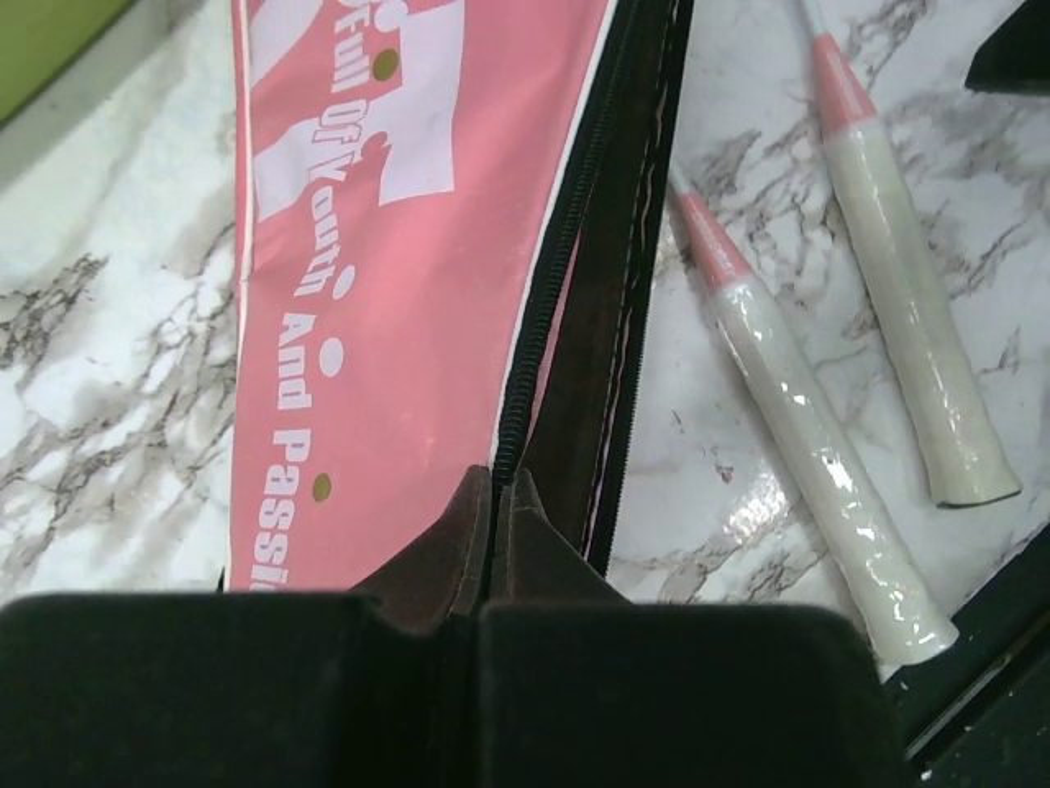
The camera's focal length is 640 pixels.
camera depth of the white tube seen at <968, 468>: 9.8 in
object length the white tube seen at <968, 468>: 6.3 in
